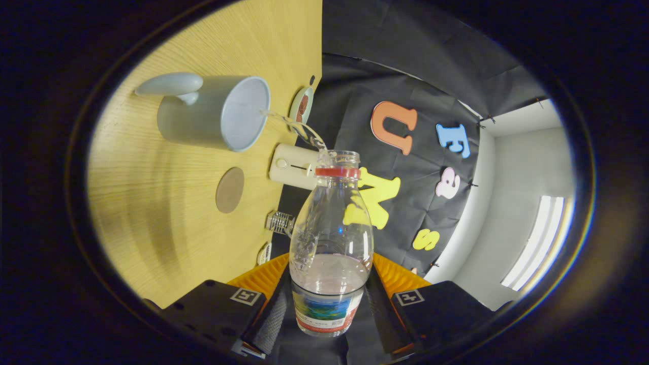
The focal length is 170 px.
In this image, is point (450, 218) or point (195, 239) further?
point (450, 218)

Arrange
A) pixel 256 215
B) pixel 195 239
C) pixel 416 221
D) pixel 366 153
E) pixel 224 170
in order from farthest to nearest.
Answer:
pixel 416 221, pixel 366 153, pixel 256 215, pixel 224 170, pixel 195 239

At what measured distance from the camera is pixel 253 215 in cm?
48.1

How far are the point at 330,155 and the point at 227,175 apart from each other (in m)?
0.259

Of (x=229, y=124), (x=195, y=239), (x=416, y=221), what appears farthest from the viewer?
(x=416, y=221)

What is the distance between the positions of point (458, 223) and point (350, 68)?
5.246 ft

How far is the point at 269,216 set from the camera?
617 millimetres

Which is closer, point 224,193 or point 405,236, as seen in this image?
point 224,193

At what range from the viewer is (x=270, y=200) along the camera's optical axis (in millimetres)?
621

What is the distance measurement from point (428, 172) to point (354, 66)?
91.4 cm

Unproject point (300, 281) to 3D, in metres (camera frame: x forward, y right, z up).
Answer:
(0.091, -0.017, -0.075)

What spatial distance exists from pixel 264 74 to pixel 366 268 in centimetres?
38.4

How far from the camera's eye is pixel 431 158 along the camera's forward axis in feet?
3.068

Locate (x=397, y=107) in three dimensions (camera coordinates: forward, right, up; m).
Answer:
(0.857, 0.439, 0.533)

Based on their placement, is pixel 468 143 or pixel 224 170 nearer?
pixel 224 170

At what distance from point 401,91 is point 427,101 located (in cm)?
21.5

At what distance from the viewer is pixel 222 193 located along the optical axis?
277 millimetres

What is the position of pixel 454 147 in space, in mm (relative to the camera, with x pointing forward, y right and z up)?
(940, 958, 316)

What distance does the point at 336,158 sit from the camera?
0.329 feet

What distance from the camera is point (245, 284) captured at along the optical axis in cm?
7.7

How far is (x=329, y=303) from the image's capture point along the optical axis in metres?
0.083

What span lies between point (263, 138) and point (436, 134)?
108.9 centimetres

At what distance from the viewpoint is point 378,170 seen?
2.964ft
